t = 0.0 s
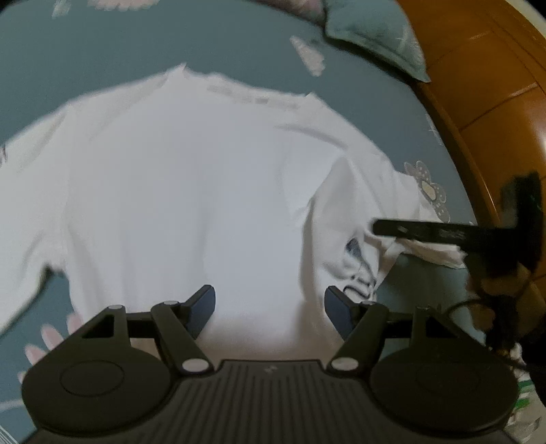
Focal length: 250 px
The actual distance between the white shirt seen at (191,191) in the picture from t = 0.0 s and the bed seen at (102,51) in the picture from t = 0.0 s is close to 246 millimeters.
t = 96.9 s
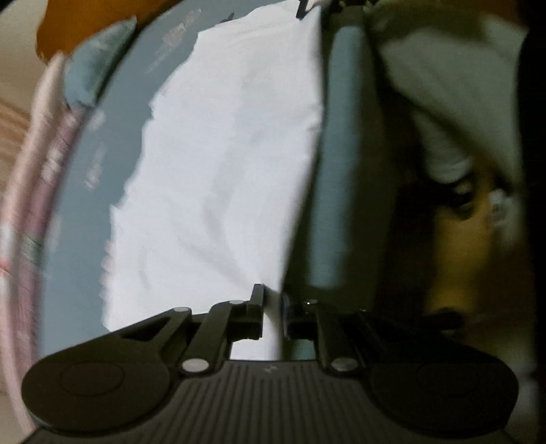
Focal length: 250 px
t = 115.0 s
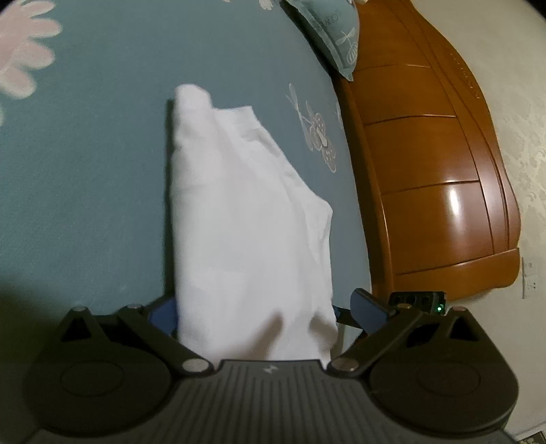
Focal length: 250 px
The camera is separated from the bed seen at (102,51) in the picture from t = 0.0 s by 211 millimeters.
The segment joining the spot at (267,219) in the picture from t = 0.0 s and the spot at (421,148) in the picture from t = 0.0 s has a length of 494 millimeters.
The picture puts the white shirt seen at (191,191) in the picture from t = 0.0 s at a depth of 209 millimeters.
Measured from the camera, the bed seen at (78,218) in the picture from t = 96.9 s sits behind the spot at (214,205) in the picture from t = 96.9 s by 227 millimeters.
